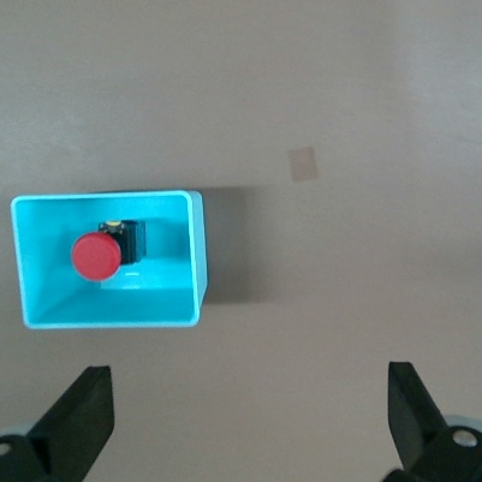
find the forward offset of the red button @ (95, 254) from the fingertips along the gripper's pointing direction
[1] 19.1 cm
[2] 41.2 cm
[3] 8.8 cm
1

what sideways move puts the gripper in line with the red button @ (95, 254)?
[1] 13.3 cm to the right
[2] 13.3 cm to the left
2

